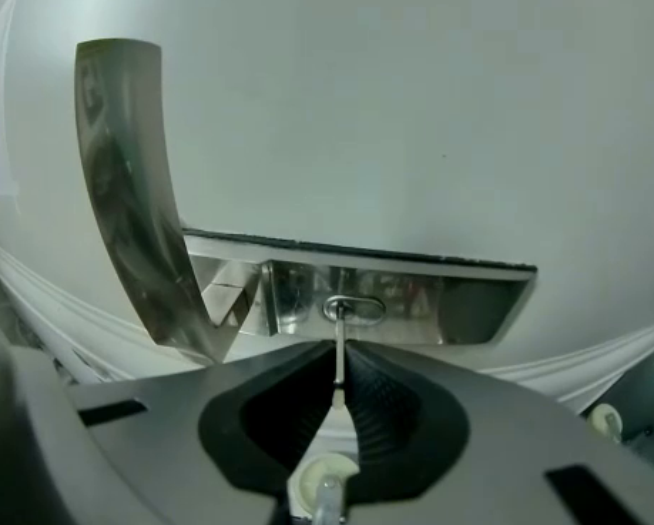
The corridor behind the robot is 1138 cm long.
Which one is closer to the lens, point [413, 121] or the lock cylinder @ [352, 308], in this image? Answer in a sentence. Point [413, 121] sits closer.
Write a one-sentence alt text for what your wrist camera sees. A gripper with black fingertips points at the keyhole of a shiny metal handle plate on a pale surface.
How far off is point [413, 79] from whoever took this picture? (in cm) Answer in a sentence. It's roughly 7.1cm from the lens.
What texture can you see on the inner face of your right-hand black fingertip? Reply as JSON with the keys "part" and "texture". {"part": "inner face of right black fingertip", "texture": "ridged"}
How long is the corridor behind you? The corridor behind me is 1138 cm long.
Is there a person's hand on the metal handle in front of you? No, there isn't.
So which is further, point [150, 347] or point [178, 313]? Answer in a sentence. Point [150, 347] is farther.
